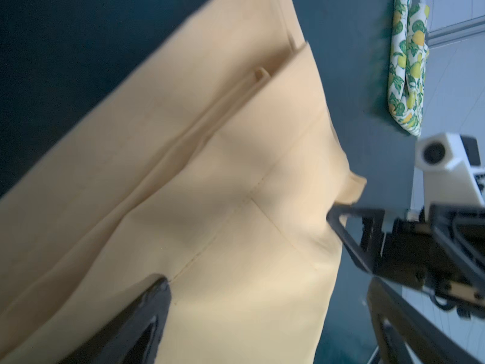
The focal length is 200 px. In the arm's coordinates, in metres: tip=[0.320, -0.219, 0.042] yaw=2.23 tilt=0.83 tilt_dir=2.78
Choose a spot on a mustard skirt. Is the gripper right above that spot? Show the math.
Mustard skirt: pixel (231, 189)
Going straight down, the gripper lands at: (223, 265)
Offset right in the image ≈ 0.007 m
Offset up in the image ≈ 0.041 m
Image right, in the arm's axes = (cos(yaw), sin(yaw)) = (cos(2.23), sin(2.23)) = (-0.612, 0.790)
Image up, in the arm's axes = (-sin(yaw), cos(yaw)) = (-0.790, -0.612)
Move = offset right · image right + offset up · image up = 0.007 · (-0.612, 0.790) + 0.041 · (-0.790, -0.612) = (-0.037, -0.020) m
Goal = tip + move = (0.320, -0.219) + (-0.037, -0.020) = (0.283, -0.239) m
Distance to move = √((-0.037)² + (-0.020)²) = 0.042 m
Lined up (within 0.02 m)? 0.042 ≥ 0.02, so no
